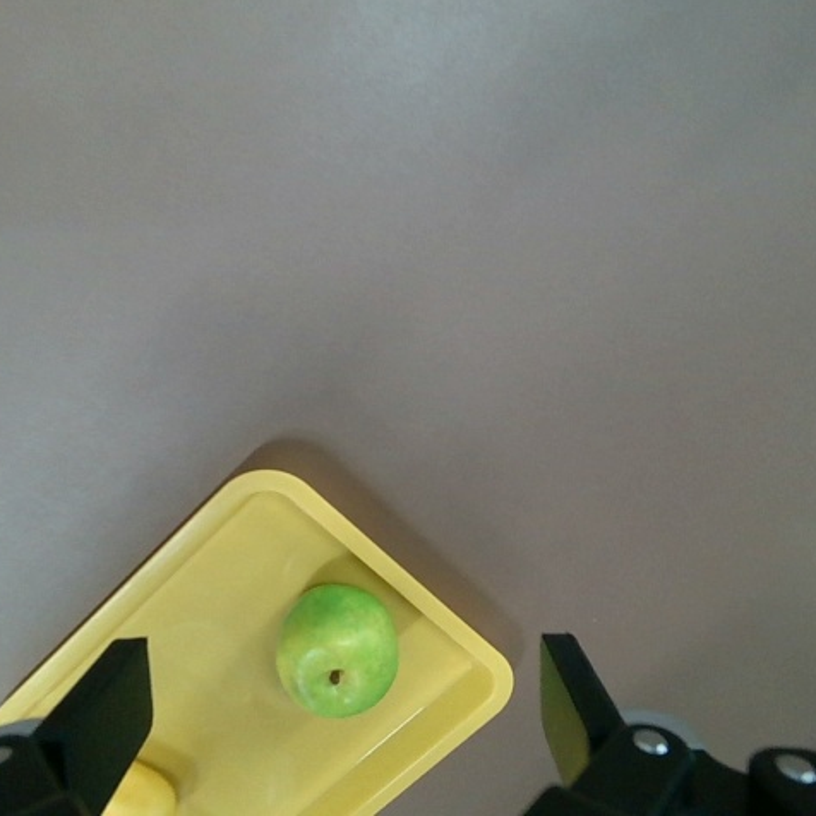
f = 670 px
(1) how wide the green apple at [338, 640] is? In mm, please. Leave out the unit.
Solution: 78
